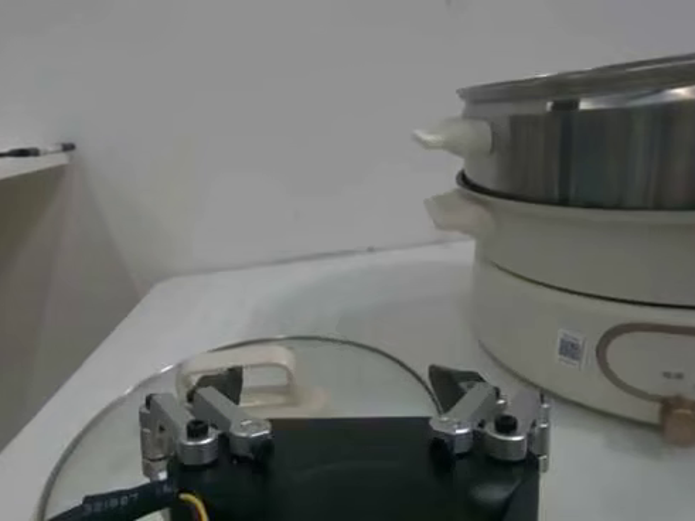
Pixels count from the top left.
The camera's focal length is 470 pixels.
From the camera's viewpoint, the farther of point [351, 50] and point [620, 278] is point [351, 50].
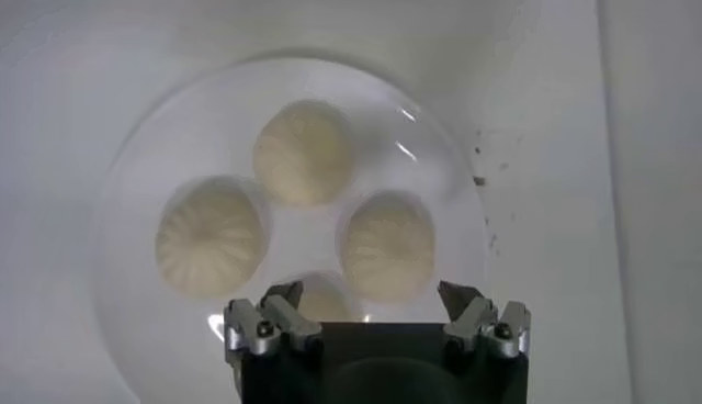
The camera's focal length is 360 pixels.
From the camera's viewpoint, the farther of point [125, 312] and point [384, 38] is point [384, 38].
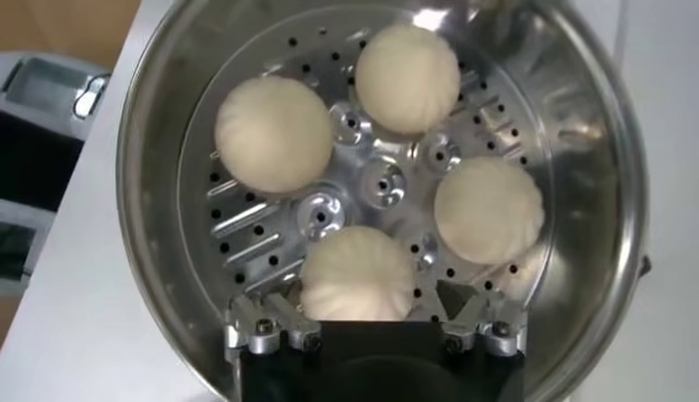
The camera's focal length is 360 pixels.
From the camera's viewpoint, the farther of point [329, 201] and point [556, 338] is point [329, 201].
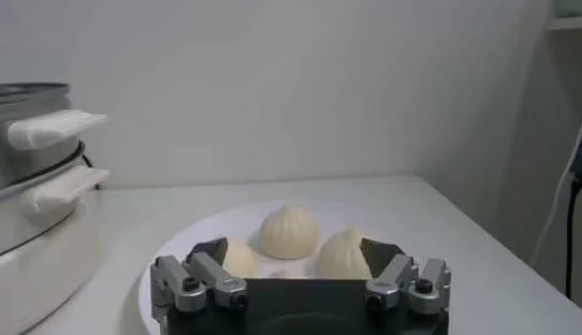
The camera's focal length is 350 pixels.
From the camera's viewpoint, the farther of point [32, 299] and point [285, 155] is point [285, 155].
